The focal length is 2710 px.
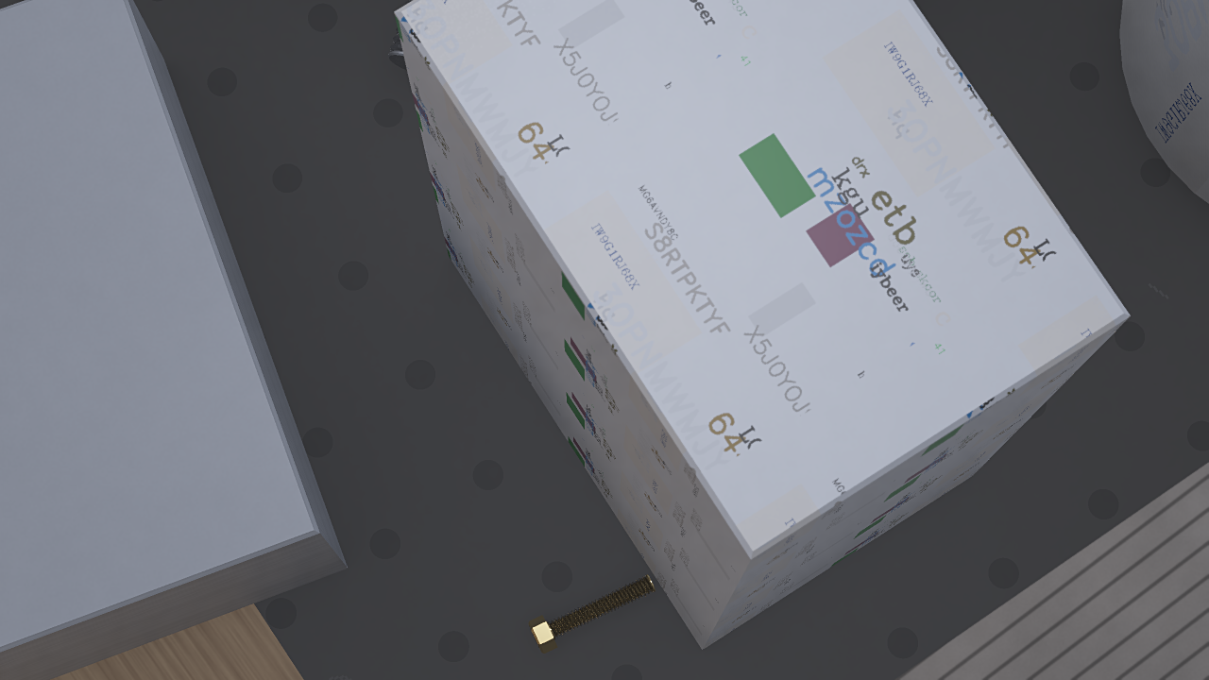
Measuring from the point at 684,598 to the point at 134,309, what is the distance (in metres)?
0.116

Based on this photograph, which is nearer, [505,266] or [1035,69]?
[505,266]

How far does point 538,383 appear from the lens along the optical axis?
1.757ft

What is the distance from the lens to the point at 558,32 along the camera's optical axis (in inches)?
15.64

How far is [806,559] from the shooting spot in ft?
1.532

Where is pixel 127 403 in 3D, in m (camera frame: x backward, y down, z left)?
(-0.491, 0.012, 0.086)

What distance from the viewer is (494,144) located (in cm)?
39.4

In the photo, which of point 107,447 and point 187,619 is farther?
point 187,619

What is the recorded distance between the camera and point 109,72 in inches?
19.81

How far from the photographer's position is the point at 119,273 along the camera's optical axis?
49.6cm

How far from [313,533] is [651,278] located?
122 millimetres

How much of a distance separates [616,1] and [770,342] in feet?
0.182

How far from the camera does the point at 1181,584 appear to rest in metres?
1.214

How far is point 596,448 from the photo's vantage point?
1.646 ft

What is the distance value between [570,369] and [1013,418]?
2.96 inches

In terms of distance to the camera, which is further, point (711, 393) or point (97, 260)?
point (97, 260)

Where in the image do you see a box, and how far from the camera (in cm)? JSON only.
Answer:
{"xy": [749, 265], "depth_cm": 39.1}

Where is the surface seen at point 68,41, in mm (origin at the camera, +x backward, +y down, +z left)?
(-504, -56, 100)
